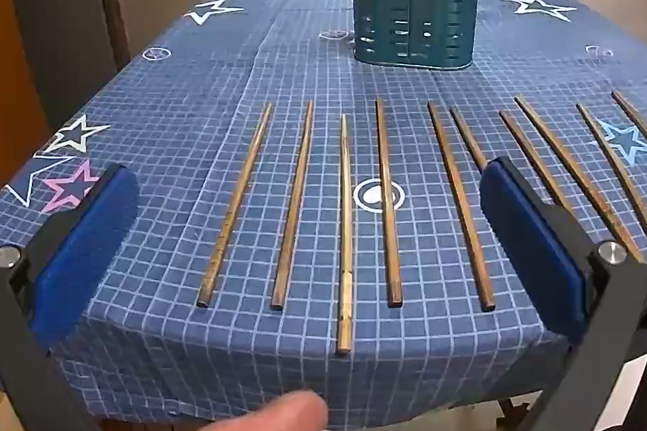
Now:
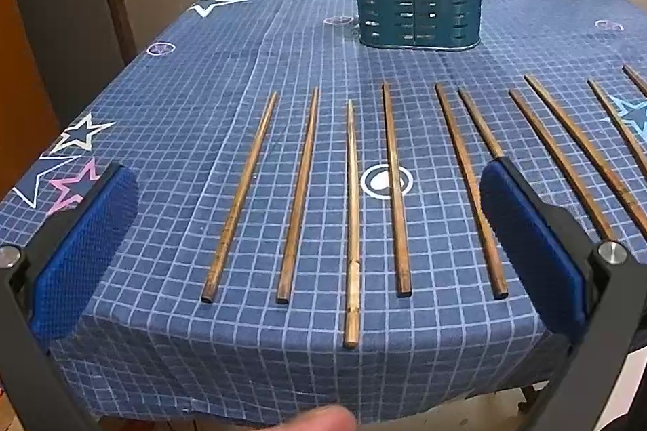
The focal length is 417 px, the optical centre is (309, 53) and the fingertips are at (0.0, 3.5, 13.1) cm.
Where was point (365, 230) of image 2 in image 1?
[358, 242]
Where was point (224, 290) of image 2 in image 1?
[219, 296]
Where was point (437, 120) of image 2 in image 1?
[429, 138]
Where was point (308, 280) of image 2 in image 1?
[302, 288]
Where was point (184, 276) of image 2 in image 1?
[179, 281]
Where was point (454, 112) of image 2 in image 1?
[446, 130]
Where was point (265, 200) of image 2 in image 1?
[260, 209]
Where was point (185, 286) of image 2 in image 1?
[180, 291]
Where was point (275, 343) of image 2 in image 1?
[268, 348]
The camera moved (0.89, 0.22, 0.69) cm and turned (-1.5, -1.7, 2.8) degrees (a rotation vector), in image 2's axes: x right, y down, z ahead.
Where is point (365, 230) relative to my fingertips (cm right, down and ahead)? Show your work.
Match in image 1: (358, 242)
Lens distortion: large, but it mostly cancels out here
Without the rotation = (358, 242) rotated by (1.5, 1.7, -2.8) degrees = (379, 227)
Parallax in x = 379 − 365 = 14 px
Pixels from centre = 379 − 309 = 70 px
Depth = (focal length × move right − pixels from centre × move ahead) ÷ parallax = (417 × 0.89 − 70 × 0.69) ÷ 14 = (371.13 − 48.3) ÷ 14 = 322.83 ÷ 14 = 23.1 cm
Right of the camera ≈ 3.4 cm
Down from the camera ≈ 10.6 cm
From the fingertips = (right, down, depth) − fingertips = (3.4, 10.6, 23.1) − (0.0, 3.5, 13.1) = (3.4, 7.1, 10.0) cm
Would the fingertips close on that exact spot? no
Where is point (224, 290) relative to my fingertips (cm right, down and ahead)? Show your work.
Match in image 1: (219, 296)
Lens distortion: large, but it mostly cancels out here
Without the rotation = (219, 296) rotated by (1.5, 1.7, -2.8) degrees = (245, 284)
Parallax in x = 245 − 224 = 21 px
Pixels from centre = 245 − 309 = -64 px
Depth = (focal length × move right − pixels from centre × move ahead) ÷ parallax = (417 × 0.89 − (-64) × 0.69) ÷ 21 = (371.13 − (-44.16)) ÷ 21 = 415.29 ÷ 21 = 19.8 cm
Right of the camera ≈ -4.6 cm
Down from the camera ≈ 13.0 cm
From the fingertips = (right, down, depth) − fingertips = (-4.6, 13.0, 19.8) − (0.0, 3.5, 13.1) = (-4.6, 9.5, 6.7) cm
Would the fingertips close on that exact spot? no
